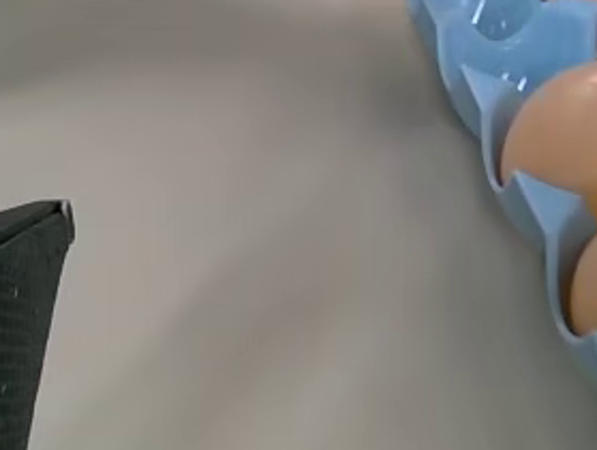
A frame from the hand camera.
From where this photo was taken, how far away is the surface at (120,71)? 11 in
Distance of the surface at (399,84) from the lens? 11 in
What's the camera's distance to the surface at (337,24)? 12 in
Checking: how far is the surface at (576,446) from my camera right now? 7 in
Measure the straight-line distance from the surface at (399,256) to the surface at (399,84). 3 in
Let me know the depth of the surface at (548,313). 8 in
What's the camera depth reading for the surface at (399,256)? 9 in
